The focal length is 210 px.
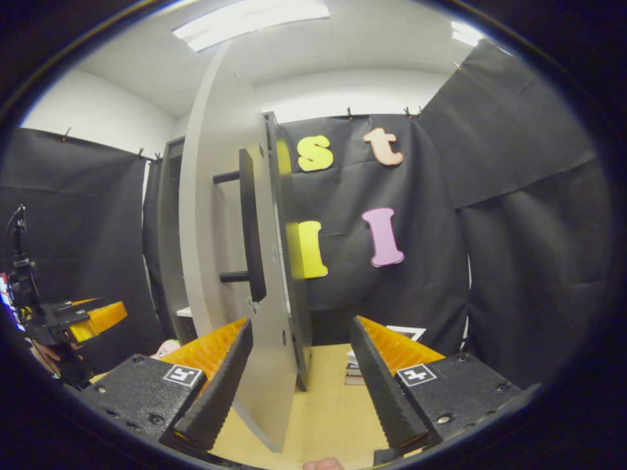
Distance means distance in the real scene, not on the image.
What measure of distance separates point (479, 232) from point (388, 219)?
43.0cm

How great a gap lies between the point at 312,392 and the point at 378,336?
59.5 cm

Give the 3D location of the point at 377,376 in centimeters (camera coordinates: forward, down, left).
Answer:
(7.8, 8.0, -3.4)

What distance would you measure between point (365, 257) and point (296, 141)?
0.765 metres

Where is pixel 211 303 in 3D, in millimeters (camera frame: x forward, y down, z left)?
(134, 58, 75)

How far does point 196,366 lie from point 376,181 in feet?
3.242

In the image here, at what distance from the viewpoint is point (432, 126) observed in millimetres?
833

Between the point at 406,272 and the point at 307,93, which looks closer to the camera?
the point at 406,272

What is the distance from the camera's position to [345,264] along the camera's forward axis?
34.64 inches

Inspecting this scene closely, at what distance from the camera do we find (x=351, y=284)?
863 millimetres

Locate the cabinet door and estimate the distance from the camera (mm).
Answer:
[223,235], 179 mm

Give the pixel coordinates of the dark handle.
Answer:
(249, 235)

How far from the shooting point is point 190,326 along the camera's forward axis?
1.657 feet

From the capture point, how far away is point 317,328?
2.834 feet

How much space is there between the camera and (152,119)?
43.59 inches

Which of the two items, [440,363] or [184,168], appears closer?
[440,363]

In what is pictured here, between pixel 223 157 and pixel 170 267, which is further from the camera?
pixel 170 267

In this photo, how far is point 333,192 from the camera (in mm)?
957

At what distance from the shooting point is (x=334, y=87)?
118.2 centimetres
